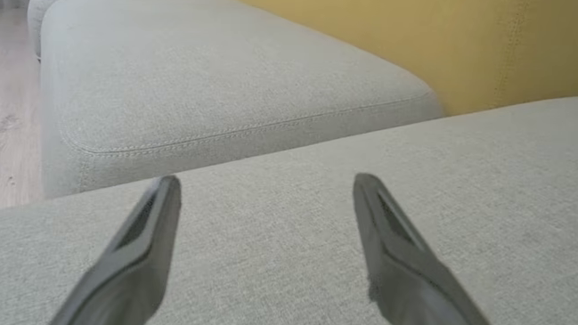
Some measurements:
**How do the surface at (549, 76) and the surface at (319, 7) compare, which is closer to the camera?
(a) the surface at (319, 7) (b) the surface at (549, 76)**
(b)

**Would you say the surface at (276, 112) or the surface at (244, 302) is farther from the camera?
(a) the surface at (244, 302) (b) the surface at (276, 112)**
(b)

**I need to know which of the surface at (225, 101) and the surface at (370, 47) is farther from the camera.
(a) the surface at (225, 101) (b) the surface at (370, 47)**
(b)

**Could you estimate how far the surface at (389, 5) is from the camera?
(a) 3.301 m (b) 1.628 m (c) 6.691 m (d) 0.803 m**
(d)

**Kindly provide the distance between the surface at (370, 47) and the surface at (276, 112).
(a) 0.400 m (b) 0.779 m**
(a)

